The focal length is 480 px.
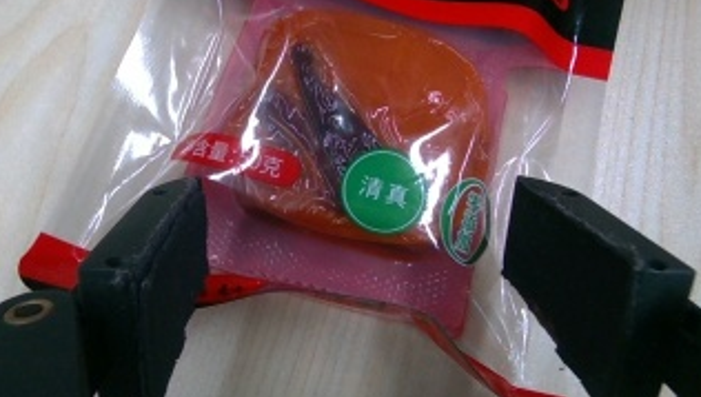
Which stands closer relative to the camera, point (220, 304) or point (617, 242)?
point (617, 242)

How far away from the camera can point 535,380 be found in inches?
4.48

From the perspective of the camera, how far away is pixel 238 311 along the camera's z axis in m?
0.113

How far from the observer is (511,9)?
0.106 meters

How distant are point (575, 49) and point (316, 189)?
0.231 feet

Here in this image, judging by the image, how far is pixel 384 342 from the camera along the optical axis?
11.4cm

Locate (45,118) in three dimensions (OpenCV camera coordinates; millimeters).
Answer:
(-82, -21, 123)

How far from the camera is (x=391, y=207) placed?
0.318ft

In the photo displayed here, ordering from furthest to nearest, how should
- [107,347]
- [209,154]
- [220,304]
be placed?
[220,304] → [209,154] → [107,347]

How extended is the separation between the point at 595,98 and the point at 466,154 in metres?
0.061

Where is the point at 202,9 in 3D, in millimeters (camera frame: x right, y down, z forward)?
(-43, -55, 134)

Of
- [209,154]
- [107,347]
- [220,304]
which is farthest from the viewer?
[220,304]

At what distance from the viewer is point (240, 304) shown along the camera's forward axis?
0.373 feet

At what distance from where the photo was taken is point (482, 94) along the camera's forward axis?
9.5 centimetres

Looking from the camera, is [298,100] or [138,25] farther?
[138,25]

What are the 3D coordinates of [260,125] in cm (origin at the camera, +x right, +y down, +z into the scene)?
(-1.7, -1.4, 9.0)

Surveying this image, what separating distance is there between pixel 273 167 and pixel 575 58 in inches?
3.11

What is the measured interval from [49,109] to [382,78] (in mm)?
90

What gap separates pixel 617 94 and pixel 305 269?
0.099m

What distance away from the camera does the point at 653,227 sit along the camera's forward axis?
0.125 meters

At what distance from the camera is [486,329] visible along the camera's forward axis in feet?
0.380

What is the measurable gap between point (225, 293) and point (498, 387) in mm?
60
